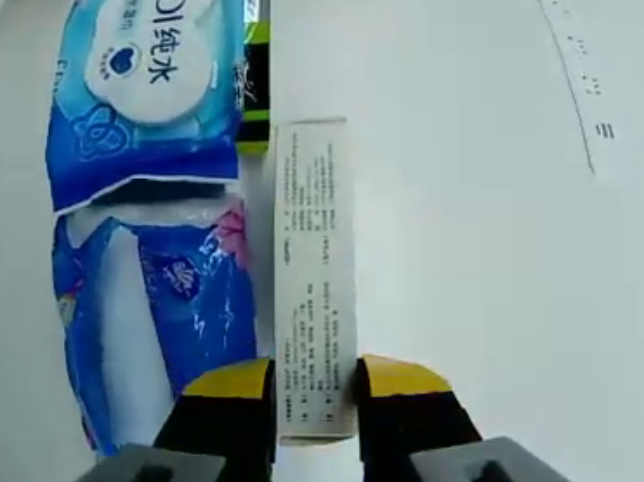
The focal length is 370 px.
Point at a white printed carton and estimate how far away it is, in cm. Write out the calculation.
Position in the image: (315, 274)
Edge pixels: (275, 280), (354, 280)
Size in the image = 354 − 275 = 79 px
Physical size ≈ 2.6 cm
Distance from the camera = focal length × physical size ÷ size in the image = 370 × 2.6 ÷ 79 = 12.2 cm
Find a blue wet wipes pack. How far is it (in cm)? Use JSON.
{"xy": [150, 51], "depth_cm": 16.3}
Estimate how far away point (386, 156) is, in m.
0.205
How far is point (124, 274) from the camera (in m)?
0.124
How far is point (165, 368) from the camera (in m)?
0.117
